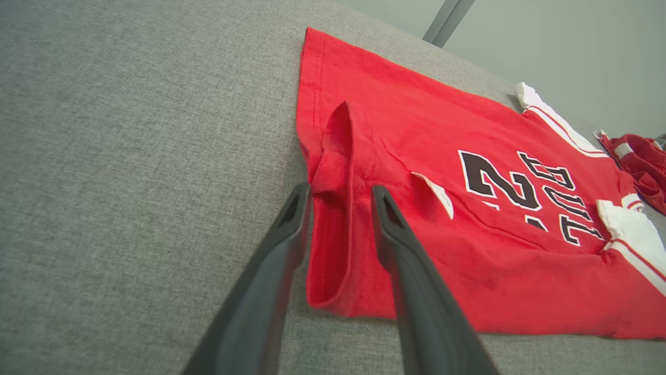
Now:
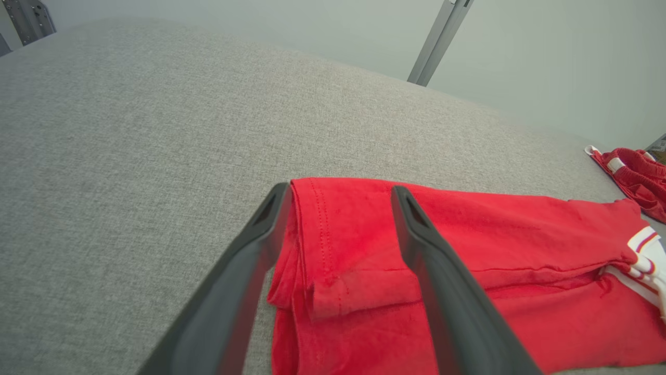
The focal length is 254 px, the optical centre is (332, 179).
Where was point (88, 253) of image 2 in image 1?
[62, 167]
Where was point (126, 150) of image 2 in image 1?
[111, 62]
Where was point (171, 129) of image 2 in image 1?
[164, 46]
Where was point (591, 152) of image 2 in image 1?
[599, 136]
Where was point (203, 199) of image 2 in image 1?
[197, 124]
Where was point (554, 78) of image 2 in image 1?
[569, 61]
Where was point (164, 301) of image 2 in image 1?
[149, 227]
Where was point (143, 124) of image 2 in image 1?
[132, 37]
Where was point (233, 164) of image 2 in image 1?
[233, 92]
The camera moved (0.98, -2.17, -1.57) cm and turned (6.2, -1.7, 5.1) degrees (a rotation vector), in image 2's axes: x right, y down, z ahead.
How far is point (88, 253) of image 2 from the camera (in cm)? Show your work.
Match in image 1: (62, 167)
Lens distortion: too large to triangulate
Depth by eye ≈ 12.7 cm
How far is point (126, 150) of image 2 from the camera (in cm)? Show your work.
Match in image 1: (111, 62)
Lens distortion: too large to triangulate
Depth by eye ≈ 17.0 cm
